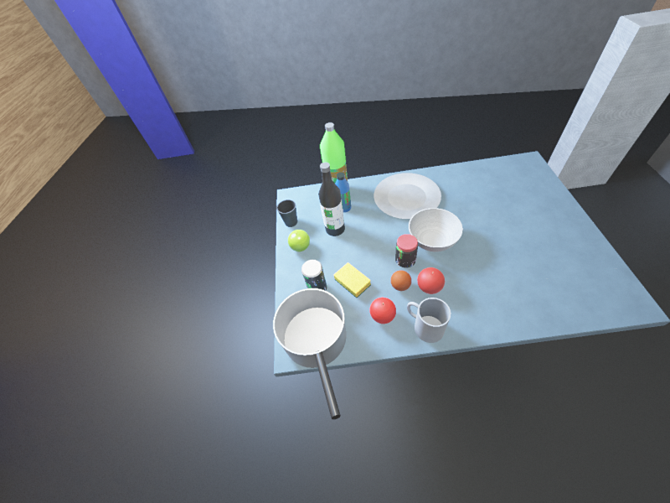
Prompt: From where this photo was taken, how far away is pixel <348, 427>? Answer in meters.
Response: roughly 1.50 metres

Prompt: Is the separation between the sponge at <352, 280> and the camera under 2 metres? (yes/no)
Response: yes

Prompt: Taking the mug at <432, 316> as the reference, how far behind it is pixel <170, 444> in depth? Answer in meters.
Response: roughly 0.54 metres

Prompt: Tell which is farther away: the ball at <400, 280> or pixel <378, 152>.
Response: pixel <378, 152>

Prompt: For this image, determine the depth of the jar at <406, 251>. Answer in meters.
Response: roughly 1.05 metres

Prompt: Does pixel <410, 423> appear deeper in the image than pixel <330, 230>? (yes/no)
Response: yes

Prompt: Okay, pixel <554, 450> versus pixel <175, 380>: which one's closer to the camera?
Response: pixel <554, 450>

